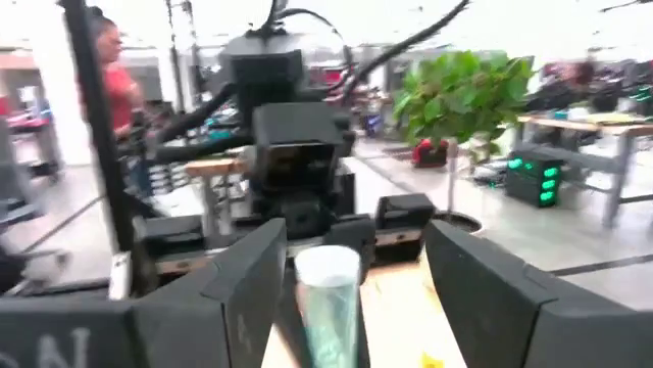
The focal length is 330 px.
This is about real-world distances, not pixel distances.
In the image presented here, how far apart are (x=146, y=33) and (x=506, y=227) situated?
155.21 inches

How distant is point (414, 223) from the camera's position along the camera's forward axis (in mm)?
226

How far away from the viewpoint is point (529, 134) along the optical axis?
3642mm

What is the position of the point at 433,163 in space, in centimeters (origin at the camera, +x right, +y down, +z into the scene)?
(150.1, -27.3, 467.5)

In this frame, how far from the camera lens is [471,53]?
521mm

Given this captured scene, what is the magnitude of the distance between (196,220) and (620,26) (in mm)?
4977

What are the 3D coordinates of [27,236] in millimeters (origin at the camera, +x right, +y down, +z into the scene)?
(-2781, 503, 3059)

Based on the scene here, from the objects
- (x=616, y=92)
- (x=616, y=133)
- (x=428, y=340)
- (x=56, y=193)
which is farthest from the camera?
(x=56, y=193)

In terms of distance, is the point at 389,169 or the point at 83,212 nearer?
the point at 83,212

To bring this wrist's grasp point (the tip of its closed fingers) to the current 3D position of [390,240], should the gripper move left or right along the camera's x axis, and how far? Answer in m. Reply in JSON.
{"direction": "right", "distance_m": 0.033}

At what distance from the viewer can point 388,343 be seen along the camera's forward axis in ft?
1.793

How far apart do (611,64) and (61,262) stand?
18.103 ft

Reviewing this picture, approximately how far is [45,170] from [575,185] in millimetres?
6141

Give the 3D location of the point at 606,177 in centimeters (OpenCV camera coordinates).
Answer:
(264.1, -4.8, 310.0)

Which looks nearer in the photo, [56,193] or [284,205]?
[284,205]

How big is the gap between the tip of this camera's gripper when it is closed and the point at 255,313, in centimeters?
4.2

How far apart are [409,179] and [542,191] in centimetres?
143.2

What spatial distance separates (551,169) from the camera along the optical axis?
3166 millimetres

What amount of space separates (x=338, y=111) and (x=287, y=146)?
0.038 m

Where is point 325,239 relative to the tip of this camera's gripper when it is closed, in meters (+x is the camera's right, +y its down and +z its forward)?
(-0.011, 0.017, 0.097)

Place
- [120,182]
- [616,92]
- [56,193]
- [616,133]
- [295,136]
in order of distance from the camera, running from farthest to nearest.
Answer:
[56,193] → [616,92] → [616,133] → [120,182] → [295,136]

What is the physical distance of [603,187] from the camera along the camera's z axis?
298.2 cm

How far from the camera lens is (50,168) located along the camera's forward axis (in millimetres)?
4321

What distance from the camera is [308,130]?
0.190 m

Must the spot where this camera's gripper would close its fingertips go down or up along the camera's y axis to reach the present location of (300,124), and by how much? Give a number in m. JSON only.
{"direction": "up", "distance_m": 0.052}

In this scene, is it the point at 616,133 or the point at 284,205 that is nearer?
the point at 284,205

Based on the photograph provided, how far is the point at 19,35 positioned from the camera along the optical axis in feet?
12.994
